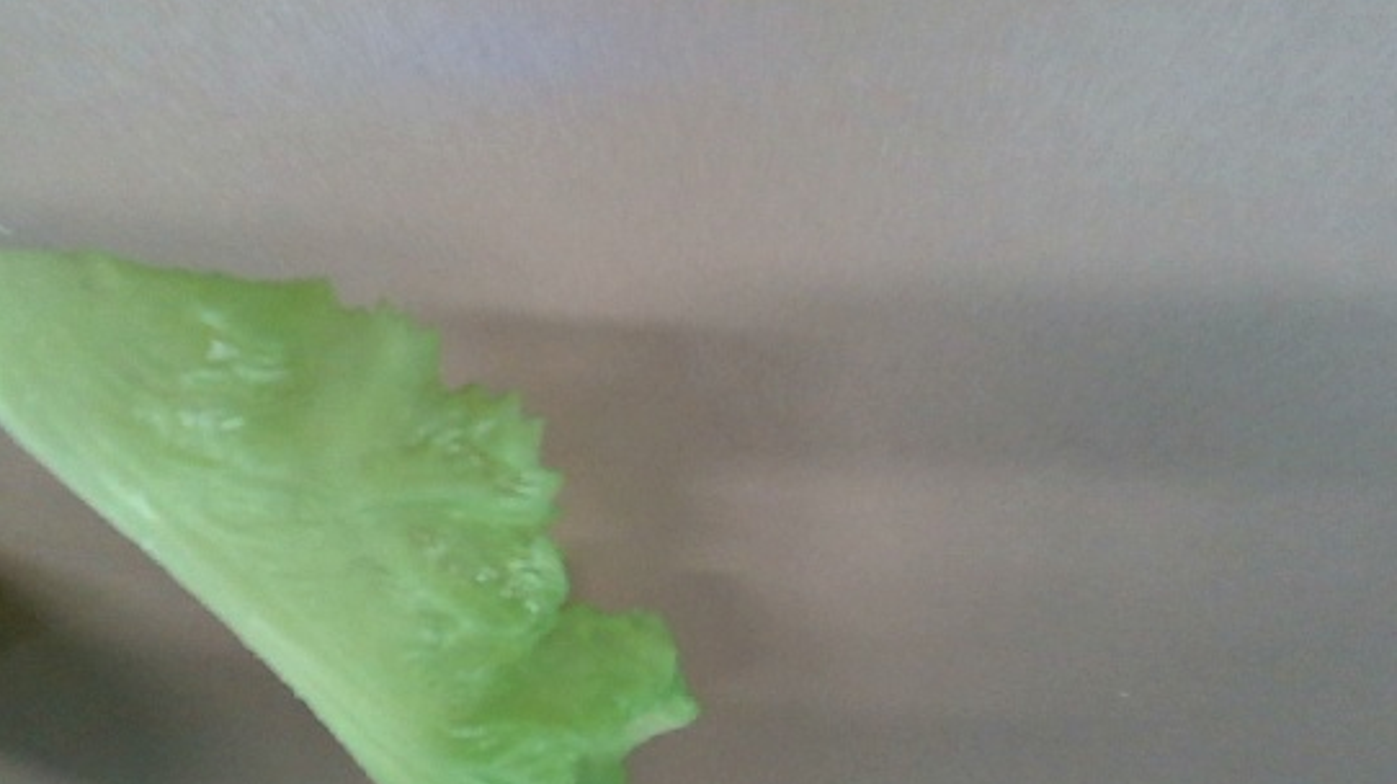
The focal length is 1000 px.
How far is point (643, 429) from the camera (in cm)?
17.5
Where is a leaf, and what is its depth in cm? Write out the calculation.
Pixel: (341, 535)
Edges: (209, 609), (445, 382)
Span in the image = sqrt((445 - 209)^2 + (609 - 382)^2) = 327 px
Actual span ≈ 4.0 cm
Depth = focal length * actual span / span in the image = 1000 * 4.0 / 327 = 12.2 cm
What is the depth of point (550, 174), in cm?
16.2
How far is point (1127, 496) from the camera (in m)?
0.17
